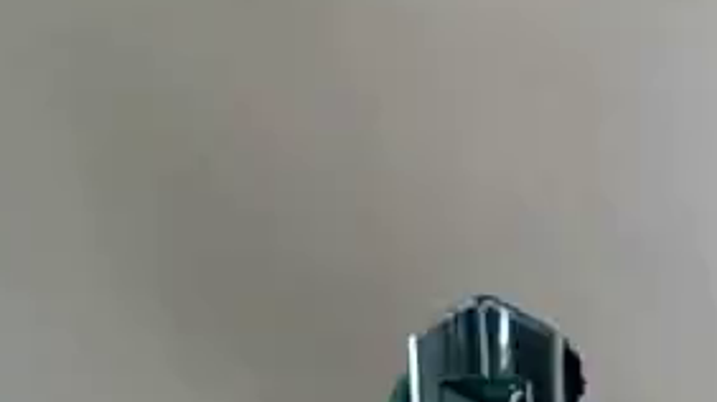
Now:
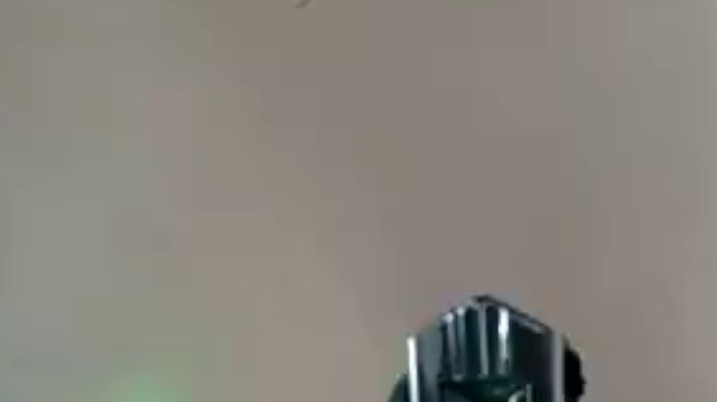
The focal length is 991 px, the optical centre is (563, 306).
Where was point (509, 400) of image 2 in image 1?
moved
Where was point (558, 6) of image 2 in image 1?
out of view
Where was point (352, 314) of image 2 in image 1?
out of view
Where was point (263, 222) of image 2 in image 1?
out of view
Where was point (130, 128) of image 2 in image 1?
out of view
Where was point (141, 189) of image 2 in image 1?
out of view
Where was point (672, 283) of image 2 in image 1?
out of view
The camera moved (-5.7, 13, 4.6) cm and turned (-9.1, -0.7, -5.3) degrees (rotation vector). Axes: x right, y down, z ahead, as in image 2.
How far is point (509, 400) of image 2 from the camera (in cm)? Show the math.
Match in image 1: it moved, so can't triangulate
Depth ~ 14.2 cm
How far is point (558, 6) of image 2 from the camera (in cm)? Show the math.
Match in image 1: out of view, so can't triangulate
Depth ~ 49.0 cm
